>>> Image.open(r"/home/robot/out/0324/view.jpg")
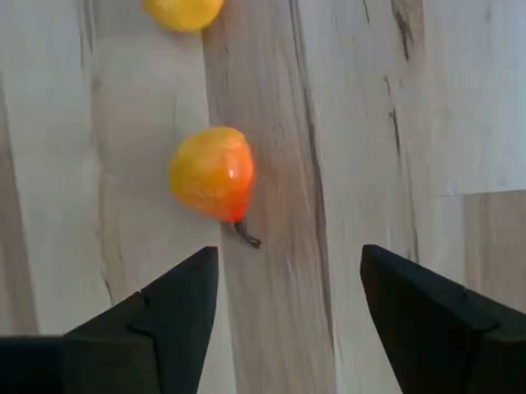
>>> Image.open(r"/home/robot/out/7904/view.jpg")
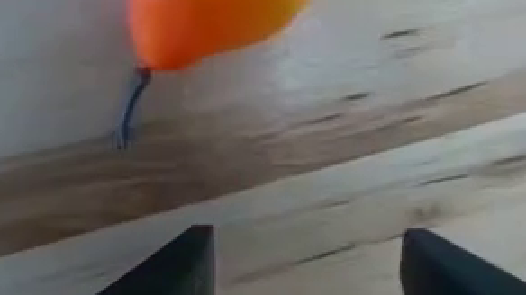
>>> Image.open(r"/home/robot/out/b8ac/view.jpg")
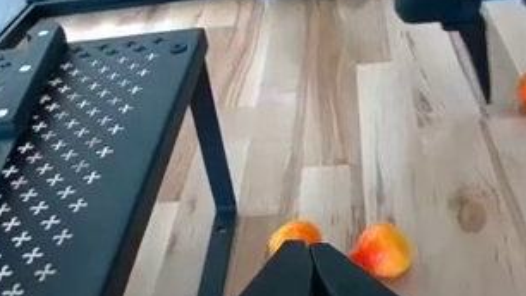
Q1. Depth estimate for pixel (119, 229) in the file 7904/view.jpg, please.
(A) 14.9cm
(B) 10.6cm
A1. B

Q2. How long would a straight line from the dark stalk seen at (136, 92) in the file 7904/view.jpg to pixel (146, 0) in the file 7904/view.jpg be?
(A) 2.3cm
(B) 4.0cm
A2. A

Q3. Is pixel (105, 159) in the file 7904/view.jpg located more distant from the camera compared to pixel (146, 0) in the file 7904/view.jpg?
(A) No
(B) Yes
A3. B

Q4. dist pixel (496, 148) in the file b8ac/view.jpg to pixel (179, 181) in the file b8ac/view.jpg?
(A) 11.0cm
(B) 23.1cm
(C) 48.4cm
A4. B

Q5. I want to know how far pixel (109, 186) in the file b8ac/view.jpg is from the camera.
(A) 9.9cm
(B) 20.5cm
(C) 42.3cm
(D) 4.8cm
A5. B

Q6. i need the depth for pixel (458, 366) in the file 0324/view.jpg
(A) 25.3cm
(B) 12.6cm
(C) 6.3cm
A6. C

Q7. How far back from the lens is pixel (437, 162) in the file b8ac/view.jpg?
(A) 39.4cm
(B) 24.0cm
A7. A

